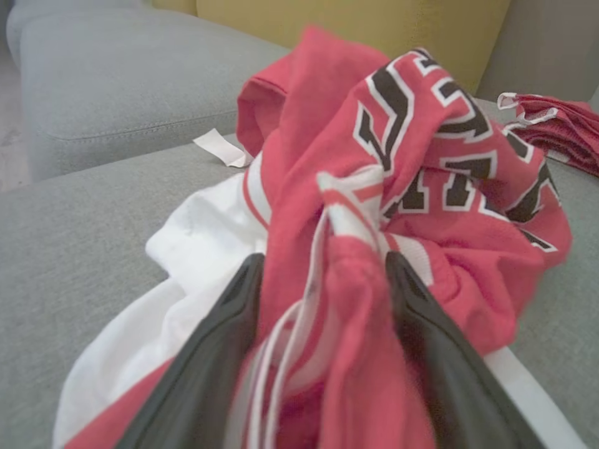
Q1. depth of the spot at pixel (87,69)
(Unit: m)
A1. 0.512 m from the camera.

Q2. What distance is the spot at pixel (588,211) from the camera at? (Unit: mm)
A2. Looks like 212 mm.

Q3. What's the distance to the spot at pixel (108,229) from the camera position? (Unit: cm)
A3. I'd estimate 17.8 cm.

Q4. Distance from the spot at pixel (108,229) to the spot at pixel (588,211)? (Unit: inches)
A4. It comes to 13.0 in.

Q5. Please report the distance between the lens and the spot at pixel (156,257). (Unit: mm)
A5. I'd say 139 mm.

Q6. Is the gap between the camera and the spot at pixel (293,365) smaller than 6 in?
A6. yep

